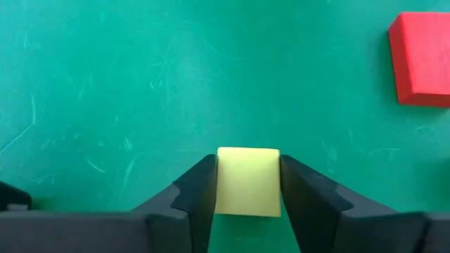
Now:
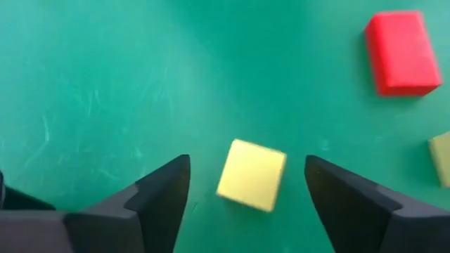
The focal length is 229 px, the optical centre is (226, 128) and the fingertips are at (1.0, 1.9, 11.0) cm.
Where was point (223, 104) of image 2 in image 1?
[224, 98]
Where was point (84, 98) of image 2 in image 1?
[77, 82]
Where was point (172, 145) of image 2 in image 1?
[165, 138]
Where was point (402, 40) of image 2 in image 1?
[431, 43]
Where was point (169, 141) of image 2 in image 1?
[161, 134]
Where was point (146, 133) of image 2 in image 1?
[138, 123]
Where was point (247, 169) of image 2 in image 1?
[244, 173]
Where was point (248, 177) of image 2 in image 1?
[245, 182]
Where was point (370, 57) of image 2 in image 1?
[391, 60]
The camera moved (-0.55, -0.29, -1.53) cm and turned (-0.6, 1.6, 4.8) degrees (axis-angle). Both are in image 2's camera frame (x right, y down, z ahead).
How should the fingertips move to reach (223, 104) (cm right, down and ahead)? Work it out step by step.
Match in image 1: (224, 98)
Lens distortion: small
Corrected for the turn = (224, 98) rotated by (0.6, -1.6, -4.8) degrees = (215, 96)
Parallax in x = 215 - 223 = -8 px, too small to triangulate
Estimated depth ~ 17.8 cm
Right of the camera = (x - centre x) * depth / focal length = (223 - 226) * 17.8 / 229 = -0.2 cm
Down from the camera = (y - centre y) * depth / focal length = (104 - 128) * 17.8 / 229 = -1.9 cm
From the fingertips = (right, down, depth) - fingertips = (-0.2, -1.9, 17.8) - (1.0, 1.9, 11.0) = (-1.2, -3.8, 6.8) cm
Between the fingers? no
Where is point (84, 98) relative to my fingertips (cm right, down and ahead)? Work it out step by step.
Match in image 1: (77, 82)
Lens distortion: small
Corrected for the turn = (77, 82) rotated by (0.6, -1.6, -4.8) degrees = (64, 92)
Parallax in x = 64 - 84 = -20 px
Pixels from centre = 64 - 226 = -162 px
Depth = (focal length * move right - pixels from centre * move ahead) / parallax = (229 * (-0.55) - (-162) * (-1.53)) / (-20) = (-125.95 - 247.86) / (-20) = -373.81 / (-20) = 18.7 cm
Right of the camera ~ -11.8 cm
Down from the camera ~ -2.5 cm
From the fingertips = (right, down, depth) - fingertips = (-11.8, -2.5, 18.7) - (1.0, 1.9, 11.0) = (-12.8, -4.4, 7.7) cm
Between the fingers? no
